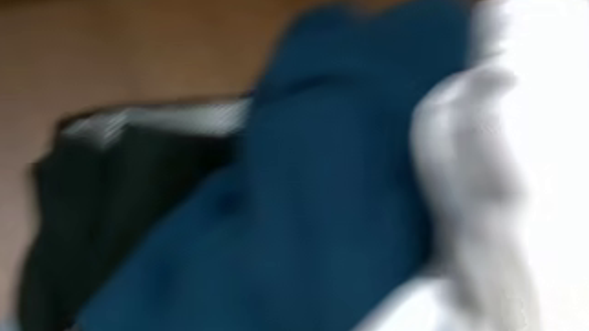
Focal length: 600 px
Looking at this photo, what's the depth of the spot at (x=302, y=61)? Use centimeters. Around 23.2 centimeters.
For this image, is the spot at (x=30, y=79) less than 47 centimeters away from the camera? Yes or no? Yes.
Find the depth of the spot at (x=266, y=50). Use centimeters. Around 36.7 centimeters.
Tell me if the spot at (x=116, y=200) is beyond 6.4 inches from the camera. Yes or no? Yes.
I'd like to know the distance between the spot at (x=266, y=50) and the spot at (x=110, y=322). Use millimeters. Around 195 millimeters.
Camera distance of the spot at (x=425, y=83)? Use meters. Around 0.220 meters.
